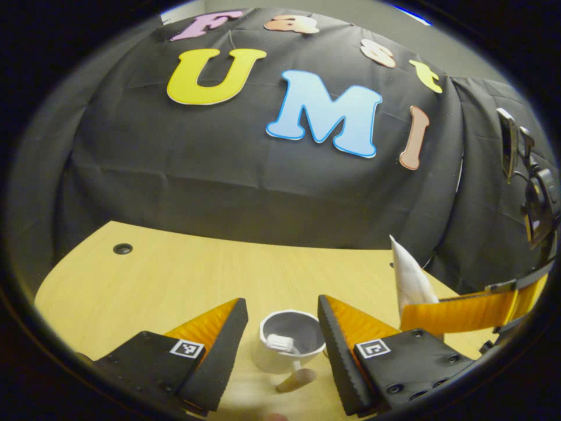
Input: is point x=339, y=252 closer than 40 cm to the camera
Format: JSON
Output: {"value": false}
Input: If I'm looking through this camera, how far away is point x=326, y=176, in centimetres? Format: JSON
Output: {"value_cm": 58.2}
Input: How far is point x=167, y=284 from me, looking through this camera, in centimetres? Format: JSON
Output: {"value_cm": 29.7}
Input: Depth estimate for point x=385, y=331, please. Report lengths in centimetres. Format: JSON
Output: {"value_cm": 7.0}
